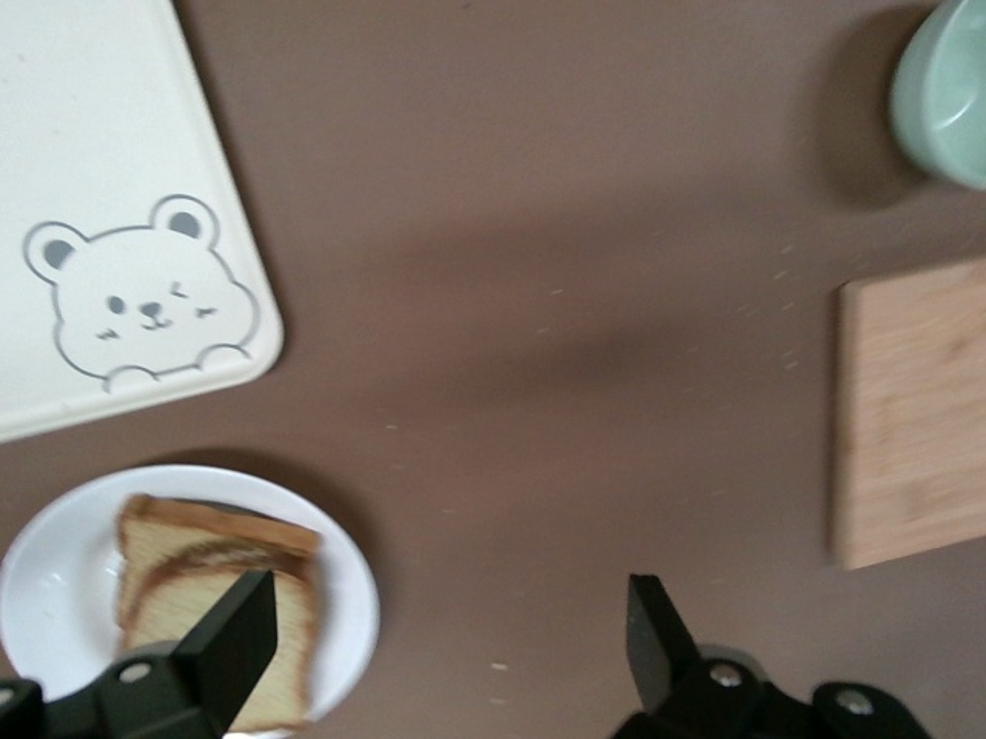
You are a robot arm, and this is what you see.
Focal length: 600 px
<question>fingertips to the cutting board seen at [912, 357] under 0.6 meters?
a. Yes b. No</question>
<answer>a. Yes</answer>
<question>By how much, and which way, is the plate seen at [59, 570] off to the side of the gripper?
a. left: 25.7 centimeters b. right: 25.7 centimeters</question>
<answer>a. left: 25.7 centimeters</answer>
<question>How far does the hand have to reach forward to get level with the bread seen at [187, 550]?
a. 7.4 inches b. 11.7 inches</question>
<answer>a. 7.4 inches</answer>
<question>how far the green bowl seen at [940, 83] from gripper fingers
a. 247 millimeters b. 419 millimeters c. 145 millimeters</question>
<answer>b. 419 millimeters</answer>
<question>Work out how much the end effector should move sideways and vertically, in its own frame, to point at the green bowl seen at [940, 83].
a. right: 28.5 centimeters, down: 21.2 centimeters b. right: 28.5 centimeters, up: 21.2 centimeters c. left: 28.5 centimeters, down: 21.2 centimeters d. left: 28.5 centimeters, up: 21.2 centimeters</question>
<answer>b. right: 28.5 centimeters, up: 21.2 centimeters</answer>
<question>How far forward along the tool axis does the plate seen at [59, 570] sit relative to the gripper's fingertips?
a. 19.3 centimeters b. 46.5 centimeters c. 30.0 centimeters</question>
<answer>a. 19.3 centimeters</answer>
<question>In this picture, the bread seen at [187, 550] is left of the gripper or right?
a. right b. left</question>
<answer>b. left</answer>
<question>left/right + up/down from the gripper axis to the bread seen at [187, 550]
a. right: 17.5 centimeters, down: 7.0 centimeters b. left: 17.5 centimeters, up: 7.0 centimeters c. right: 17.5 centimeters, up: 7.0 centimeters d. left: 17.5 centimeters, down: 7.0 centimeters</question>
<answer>d. left: 17.5 centimeters, down: 7.0 centimeters</answer>
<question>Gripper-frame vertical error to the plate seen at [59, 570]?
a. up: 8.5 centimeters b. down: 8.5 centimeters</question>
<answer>b. down: 8.5 centimeters</answer>
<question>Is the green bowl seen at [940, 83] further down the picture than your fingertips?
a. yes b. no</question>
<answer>b. no</answer>
